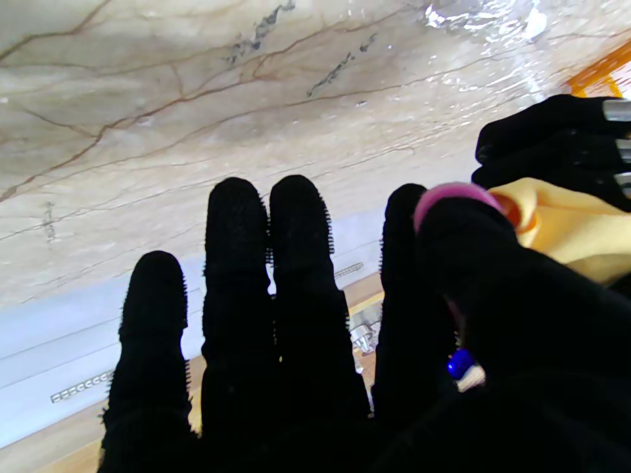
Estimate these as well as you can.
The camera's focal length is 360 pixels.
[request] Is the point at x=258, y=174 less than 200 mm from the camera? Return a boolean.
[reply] false
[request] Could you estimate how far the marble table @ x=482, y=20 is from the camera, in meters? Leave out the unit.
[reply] 0.187
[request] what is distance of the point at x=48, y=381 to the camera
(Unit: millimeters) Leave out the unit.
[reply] 347
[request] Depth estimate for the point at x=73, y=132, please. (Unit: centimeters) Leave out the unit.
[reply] 14.2
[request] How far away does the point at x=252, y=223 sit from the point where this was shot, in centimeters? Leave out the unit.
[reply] 10.2
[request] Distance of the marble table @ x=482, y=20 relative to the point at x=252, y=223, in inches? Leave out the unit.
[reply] 6.8
